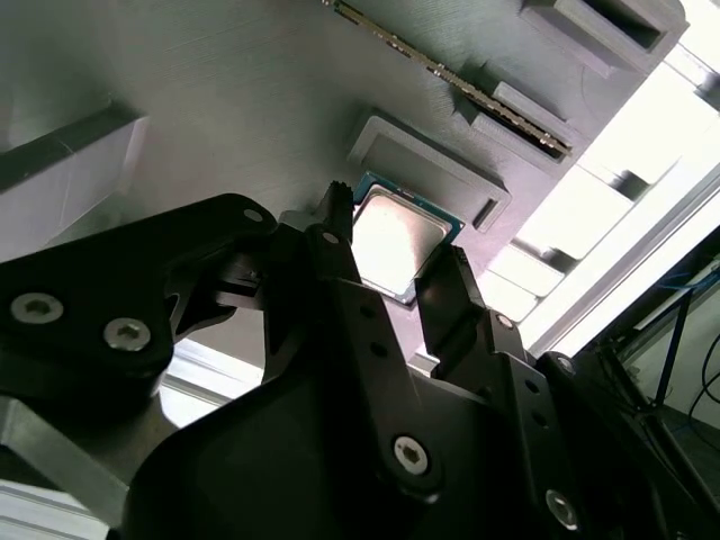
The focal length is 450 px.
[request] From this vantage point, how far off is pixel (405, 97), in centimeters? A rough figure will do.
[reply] About 15 centimeters from the camera.
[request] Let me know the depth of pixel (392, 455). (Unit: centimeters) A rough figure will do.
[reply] 6 centimeters from the camera.
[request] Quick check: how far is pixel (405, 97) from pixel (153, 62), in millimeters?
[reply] ~85 millimeters
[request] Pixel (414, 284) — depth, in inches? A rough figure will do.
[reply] Pixel (414, 284) sits about 7 inches away.
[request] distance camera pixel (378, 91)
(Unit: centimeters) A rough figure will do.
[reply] Looks like 15 centimeters.
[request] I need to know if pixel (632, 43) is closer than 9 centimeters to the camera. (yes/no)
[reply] no
